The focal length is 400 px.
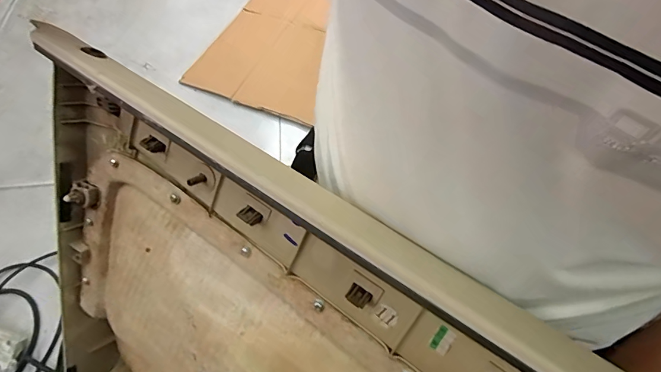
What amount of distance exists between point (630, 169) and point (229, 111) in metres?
0.853

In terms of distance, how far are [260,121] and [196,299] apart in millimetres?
624

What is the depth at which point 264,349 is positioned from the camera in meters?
0.325

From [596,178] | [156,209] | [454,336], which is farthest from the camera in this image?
[156,209]

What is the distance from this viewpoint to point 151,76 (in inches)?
38.97

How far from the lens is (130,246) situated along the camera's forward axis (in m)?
0.375

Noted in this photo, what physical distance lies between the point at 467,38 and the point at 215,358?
0.309 meters

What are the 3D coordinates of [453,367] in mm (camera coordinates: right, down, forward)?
(79, 117, 264)

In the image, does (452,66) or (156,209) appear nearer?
(452,66)

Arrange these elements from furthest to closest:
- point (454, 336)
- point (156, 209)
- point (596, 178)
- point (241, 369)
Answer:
point (156, 209), point (241, 369), point (454, 336), point (596, 178)

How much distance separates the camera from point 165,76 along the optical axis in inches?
38.83

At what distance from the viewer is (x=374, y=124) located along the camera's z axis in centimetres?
23.9

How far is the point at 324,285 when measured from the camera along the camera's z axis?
296mm

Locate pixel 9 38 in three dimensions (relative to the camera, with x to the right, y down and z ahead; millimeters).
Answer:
(-876, -403, 1062)

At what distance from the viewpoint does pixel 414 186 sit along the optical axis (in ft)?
0.756

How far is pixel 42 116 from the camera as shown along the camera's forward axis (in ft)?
3.030

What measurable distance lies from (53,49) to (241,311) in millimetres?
256

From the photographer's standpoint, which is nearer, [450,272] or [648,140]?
[648,140]

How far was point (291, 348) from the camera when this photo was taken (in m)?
0.319

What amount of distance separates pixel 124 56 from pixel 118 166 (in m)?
0.821

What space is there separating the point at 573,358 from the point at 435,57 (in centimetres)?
16.1

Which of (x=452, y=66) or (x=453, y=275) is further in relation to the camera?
(x=453, y=275)

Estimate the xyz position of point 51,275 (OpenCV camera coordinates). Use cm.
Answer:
(-50.8, 16.2, 72.0)
